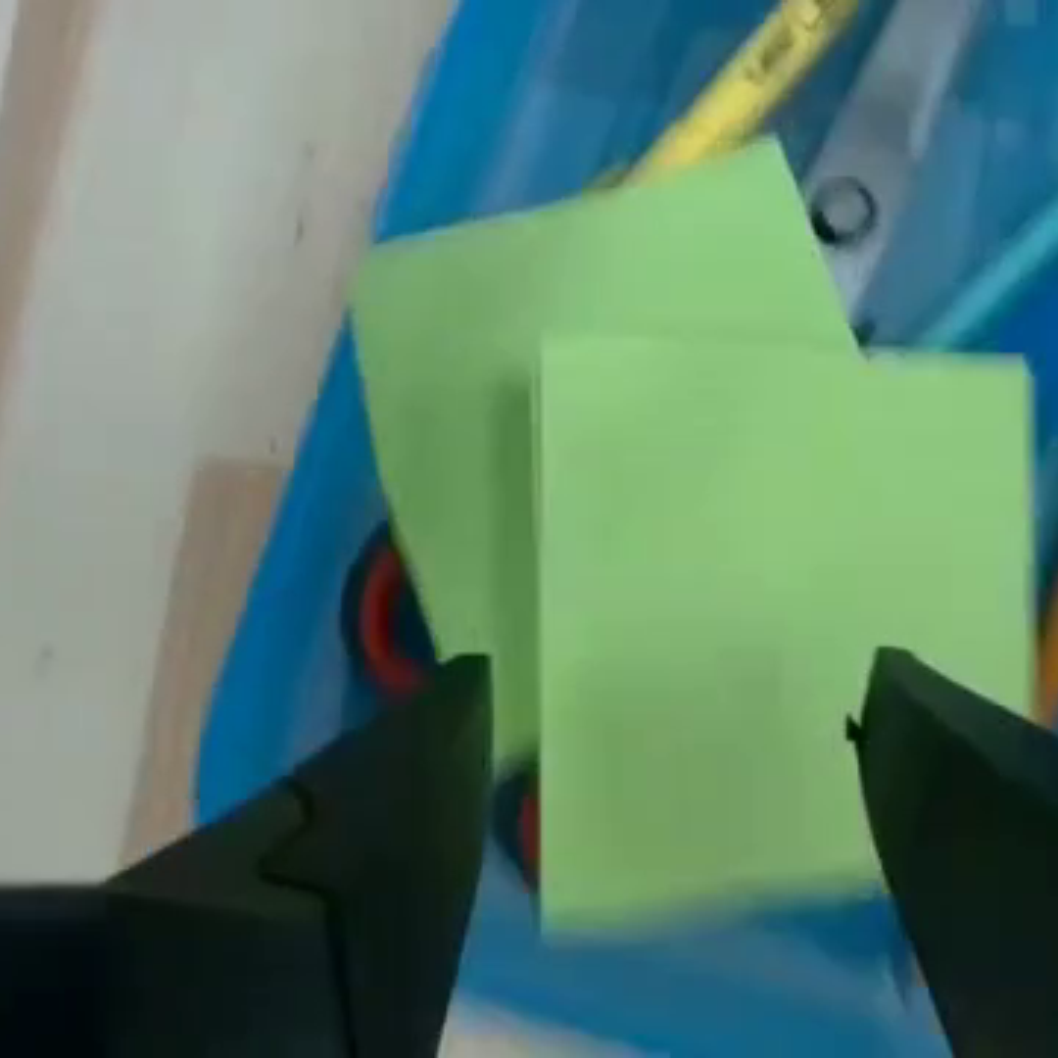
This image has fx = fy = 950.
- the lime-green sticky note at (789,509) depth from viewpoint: 12.6 cm
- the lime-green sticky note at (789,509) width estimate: 7.0 cm
